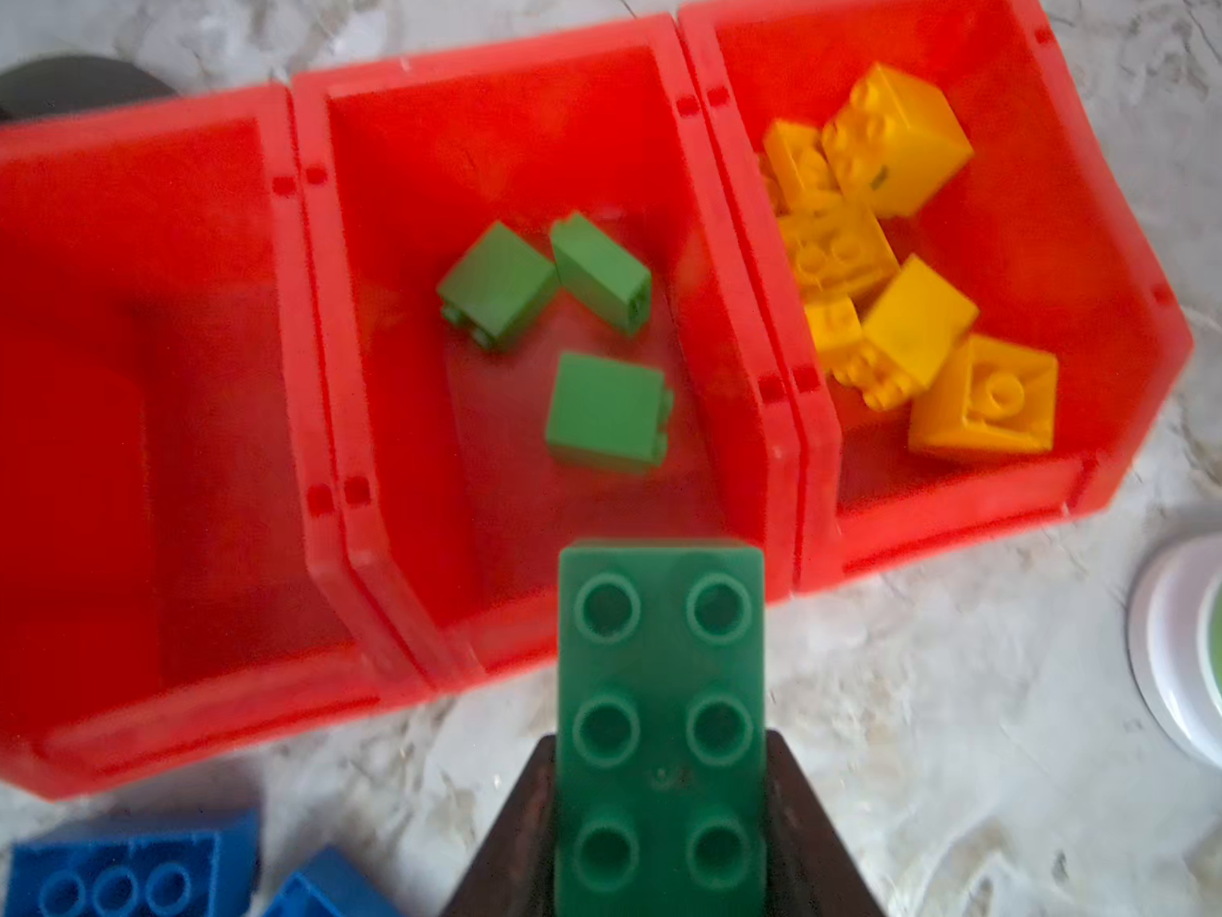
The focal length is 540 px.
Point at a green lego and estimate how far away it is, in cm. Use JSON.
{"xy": [660, 666], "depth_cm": 7.9}
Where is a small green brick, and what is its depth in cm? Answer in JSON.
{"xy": [500, 286], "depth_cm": 21.5}
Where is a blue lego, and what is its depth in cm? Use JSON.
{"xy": [117, 865], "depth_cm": 17.1}
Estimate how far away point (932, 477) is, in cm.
22.3
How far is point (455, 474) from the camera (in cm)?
20.4
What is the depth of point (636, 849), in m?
0.074
